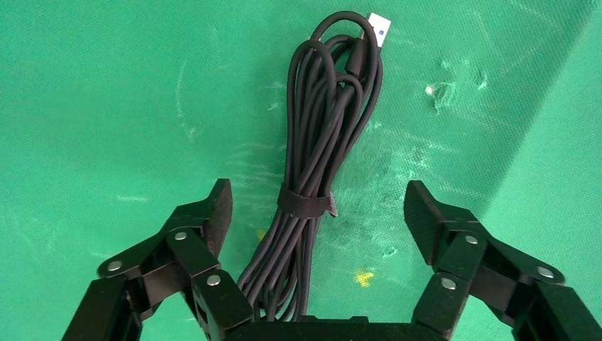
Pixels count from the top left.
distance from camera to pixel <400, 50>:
162 mm
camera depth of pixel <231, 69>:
167 mm
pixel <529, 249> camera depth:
186 mm
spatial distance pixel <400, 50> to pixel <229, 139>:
105 mm
